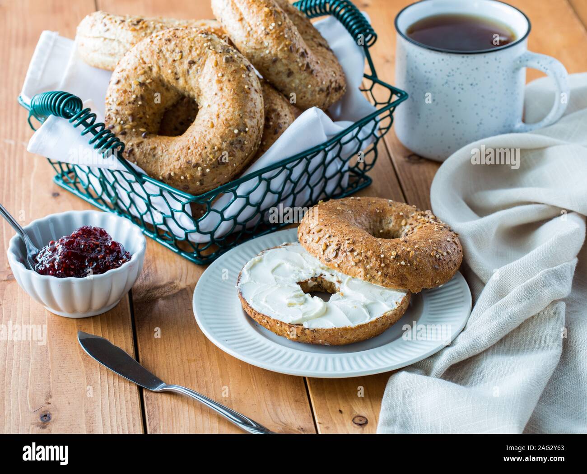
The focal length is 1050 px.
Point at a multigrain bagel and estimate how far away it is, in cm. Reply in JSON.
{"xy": [297, 297], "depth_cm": 67.1}
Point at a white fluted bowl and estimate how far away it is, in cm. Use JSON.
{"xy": [75, 287], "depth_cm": 66.7}
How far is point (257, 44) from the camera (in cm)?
75.6
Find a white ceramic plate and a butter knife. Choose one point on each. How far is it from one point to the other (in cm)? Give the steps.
White ceramic plate: at (313, 358), depth ≈ 65.0 cm
Butter knife: at (153, 382), depth ≈ 65.0 cm
Difference in the image plane ≈ 10.0 cm
Depth difference = 65.0 - 65.0 = 0.0 cm
Total distance = √(difference in the image plane² + depth difference²) = √(10.0² + 0.0²) = 10.0 cm
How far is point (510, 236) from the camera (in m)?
0.765
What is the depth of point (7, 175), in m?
0.852
